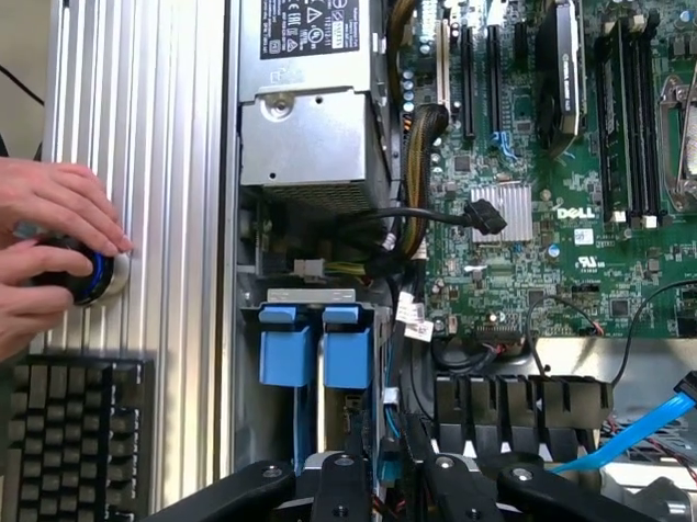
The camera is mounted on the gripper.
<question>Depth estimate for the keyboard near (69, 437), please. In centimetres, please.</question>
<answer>36.1</answer>
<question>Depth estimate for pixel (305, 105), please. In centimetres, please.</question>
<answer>21.3</answer>
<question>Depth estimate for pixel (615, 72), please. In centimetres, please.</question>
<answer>31.4</answer>
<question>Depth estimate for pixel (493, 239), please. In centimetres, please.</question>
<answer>32.8</answer>
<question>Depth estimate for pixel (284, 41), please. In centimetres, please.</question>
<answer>21.6</answer>
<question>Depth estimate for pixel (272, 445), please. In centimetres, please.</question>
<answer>26.3</answer>
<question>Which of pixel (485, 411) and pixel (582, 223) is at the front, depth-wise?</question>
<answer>pixel (485, 411)</answer>
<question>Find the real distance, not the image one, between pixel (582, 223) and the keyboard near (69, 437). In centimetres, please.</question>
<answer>45.2</answer>
